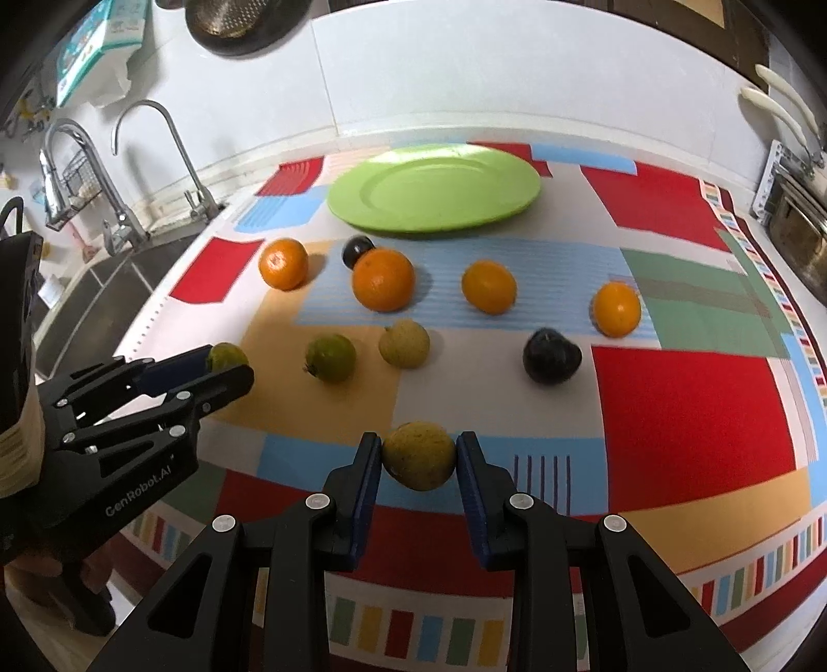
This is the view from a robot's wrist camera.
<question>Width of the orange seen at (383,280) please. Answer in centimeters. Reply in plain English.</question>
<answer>To grasp the orange seen at (383,280), the gripper must open about 3.9 cm.</answer>
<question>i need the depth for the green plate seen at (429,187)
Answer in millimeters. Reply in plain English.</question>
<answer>From where the picture was taken, the green plate seen at (429,187) is about 297 mm away.</answer>
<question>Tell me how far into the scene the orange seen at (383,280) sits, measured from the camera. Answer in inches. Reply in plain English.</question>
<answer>In camera coordinates, the orange seen at (383,280) has a depth of 7.1 in.</answer>
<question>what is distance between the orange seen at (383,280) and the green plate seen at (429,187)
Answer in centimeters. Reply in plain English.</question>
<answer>Measured in 3D, the distance from the orange seen at (383,280) to the green plate seen at (429,187) is 17.7 cm.</answer>
